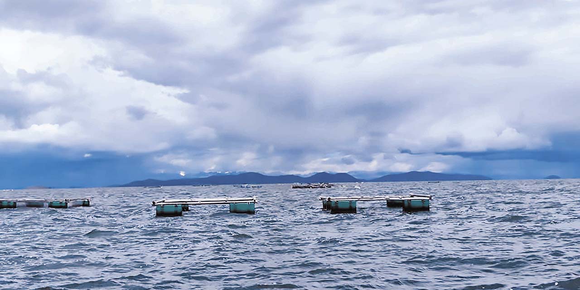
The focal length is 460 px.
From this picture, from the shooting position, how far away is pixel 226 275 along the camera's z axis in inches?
750

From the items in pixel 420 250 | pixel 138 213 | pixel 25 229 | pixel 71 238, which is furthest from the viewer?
pixel 138 213

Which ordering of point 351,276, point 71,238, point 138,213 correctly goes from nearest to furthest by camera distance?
point 351,276, point 71,238, point 138,213

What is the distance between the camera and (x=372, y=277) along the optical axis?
1820 cm

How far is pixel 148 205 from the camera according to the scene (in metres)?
73.7

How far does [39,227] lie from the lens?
38.9 metres

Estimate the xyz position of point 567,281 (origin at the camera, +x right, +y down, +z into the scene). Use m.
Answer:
(10.25, 5.02, 16.86)

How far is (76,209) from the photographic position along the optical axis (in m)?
65.2

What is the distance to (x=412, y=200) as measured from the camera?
1885 inches

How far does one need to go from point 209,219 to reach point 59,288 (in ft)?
90.0

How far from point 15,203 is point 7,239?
45.0m

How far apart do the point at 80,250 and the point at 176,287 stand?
11.2 m

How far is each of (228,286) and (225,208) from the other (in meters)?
42.4

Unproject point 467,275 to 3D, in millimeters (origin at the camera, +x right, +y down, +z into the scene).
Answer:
(7070, 5192, 18219)

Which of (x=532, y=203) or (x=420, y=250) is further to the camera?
(x=532, y=203)

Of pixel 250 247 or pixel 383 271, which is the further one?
pixel 250 247

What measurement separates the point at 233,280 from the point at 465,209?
3921 centimetres

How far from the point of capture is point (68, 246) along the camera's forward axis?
2736 cm

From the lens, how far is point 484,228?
1270 inches

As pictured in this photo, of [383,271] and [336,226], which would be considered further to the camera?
[336,226]

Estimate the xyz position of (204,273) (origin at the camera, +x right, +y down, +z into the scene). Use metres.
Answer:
(-3.66, 5.49, 19.61)

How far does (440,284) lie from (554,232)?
16762 millimetres

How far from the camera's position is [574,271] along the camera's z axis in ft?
59.8
